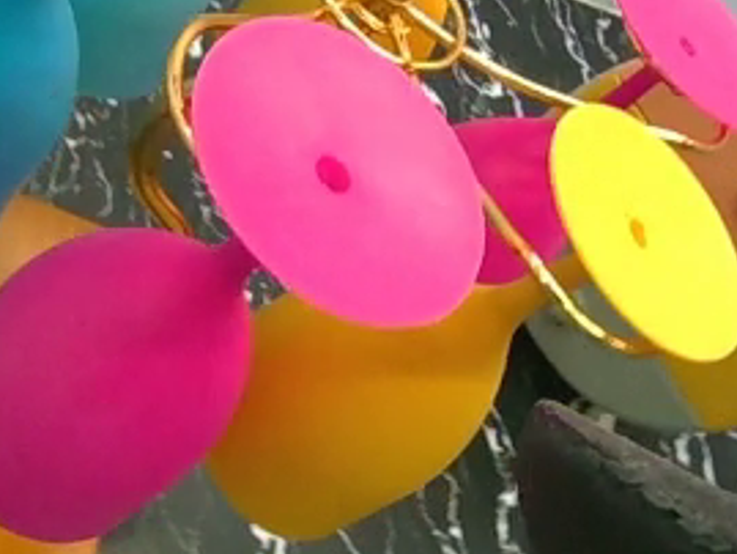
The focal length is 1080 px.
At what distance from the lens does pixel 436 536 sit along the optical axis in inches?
25.97

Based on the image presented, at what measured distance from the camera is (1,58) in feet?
0.944

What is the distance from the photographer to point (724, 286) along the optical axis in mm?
306

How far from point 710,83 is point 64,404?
0.229 meters

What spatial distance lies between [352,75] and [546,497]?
0.426 feet

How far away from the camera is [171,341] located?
271 mm

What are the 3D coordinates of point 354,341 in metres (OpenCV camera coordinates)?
(-0.005, 0.020, 0.331)

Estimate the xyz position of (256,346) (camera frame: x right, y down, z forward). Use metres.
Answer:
(-0.038, 0.023, 0.354)

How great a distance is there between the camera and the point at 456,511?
67.8cm

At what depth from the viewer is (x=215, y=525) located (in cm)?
56.9

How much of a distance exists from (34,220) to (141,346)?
31.9 centimetres

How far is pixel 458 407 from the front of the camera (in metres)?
0.334

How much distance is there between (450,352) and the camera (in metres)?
0.326

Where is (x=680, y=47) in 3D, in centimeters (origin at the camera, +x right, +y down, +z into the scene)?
(10.0, -7.4, 36.7)

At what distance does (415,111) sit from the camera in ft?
0.830

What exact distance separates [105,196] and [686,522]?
55.6 centimetres
